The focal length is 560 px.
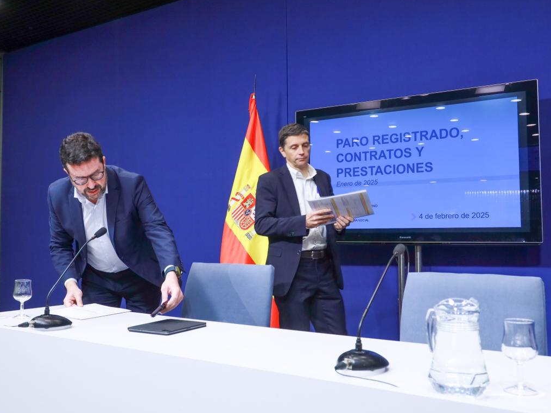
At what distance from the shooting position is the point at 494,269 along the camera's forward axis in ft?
10.9

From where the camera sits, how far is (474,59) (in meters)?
3.43

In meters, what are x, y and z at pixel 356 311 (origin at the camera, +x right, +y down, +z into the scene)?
(0.54, 0.71, 3.79)

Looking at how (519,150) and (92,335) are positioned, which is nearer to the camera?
(92,335)

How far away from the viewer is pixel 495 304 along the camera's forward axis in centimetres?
193

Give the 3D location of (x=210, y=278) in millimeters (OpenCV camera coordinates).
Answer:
(-300, 333, 2584)

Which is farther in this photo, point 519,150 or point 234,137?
point 234,137

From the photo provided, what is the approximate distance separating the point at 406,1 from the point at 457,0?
327mm

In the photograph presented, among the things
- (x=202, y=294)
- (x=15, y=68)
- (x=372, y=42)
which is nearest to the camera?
(x=202, y=294)

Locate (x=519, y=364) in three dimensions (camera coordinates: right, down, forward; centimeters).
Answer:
(48, 31, 112)

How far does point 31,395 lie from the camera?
164cm

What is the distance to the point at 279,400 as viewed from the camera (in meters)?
1.19

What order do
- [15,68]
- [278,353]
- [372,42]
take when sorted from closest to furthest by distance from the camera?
[278,353] → [372,42] → [15,68]

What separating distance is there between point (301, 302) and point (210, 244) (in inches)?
65.2

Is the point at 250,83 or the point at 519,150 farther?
the point at 250,83

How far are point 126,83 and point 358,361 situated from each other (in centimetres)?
432

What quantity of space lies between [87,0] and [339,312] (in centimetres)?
351

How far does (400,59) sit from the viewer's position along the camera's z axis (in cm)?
368

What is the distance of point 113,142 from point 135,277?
276 cm

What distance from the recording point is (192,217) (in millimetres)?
4541

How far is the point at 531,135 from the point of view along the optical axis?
305 centimetres

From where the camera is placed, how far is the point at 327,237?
2.98 m

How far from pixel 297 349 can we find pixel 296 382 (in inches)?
14.3
